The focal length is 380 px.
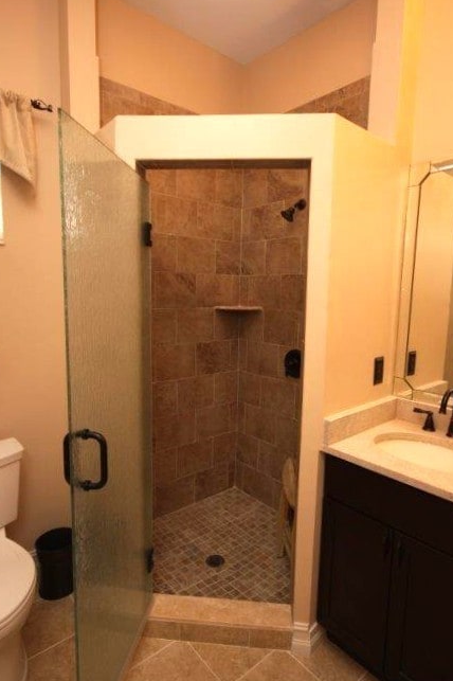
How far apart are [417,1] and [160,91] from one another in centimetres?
139

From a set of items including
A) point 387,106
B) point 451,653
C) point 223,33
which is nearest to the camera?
point 451,653

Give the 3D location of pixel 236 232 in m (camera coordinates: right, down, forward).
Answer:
(0.07, -0.80, 2.81)

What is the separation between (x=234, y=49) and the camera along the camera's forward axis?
2.51 m

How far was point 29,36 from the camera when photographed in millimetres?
1821

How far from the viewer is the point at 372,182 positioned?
5.39 ft

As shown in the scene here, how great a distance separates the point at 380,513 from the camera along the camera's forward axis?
1.45 m

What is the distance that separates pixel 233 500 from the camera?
2868 millimetres

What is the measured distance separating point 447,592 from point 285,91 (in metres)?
2.74

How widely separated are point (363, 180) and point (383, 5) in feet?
2.87

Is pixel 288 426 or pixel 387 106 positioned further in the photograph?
pixel 288 426

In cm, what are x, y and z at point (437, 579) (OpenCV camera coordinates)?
(71, 81, 129)

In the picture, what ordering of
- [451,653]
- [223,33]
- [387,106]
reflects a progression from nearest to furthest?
[451,653]
[387,106]
[223,33]

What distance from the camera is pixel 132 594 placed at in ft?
5.18

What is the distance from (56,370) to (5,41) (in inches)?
62.6

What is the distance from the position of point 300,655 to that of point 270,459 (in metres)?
1.22

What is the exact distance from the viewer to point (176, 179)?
2465mm

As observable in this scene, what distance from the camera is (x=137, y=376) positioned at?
1.63m

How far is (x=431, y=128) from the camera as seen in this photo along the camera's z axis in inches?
70.5

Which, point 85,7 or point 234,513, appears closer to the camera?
point 85,7

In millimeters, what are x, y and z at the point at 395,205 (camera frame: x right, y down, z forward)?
(790, -630, 1789)

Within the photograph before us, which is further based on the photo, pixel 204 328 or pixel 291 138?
pixel 204 328

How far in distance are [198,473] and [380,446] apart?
4.97ft
